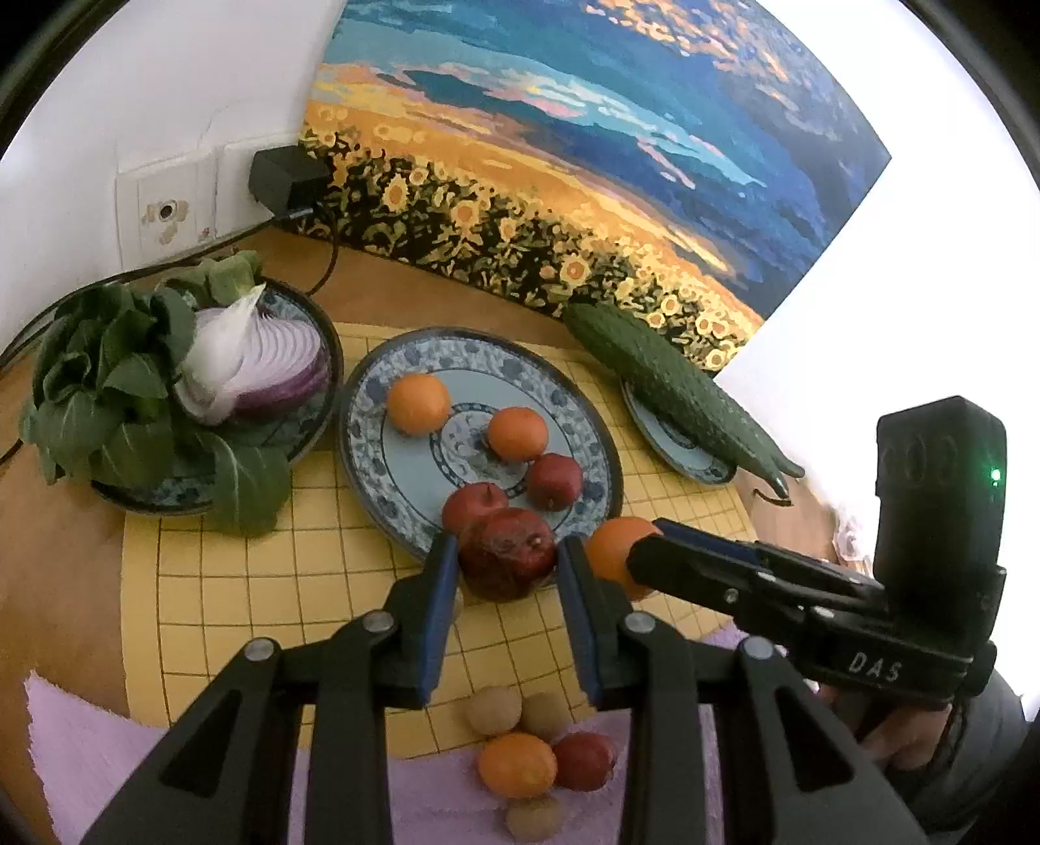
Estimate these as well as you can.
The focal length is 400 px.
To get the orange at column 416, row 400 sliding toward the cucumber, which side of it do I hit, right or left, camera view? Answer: Left
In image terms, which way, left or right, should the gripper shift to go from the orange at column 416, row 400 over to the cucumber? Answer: Right
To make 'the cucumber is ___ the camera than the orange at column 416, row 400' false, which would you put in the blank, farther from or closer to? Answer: Closer to
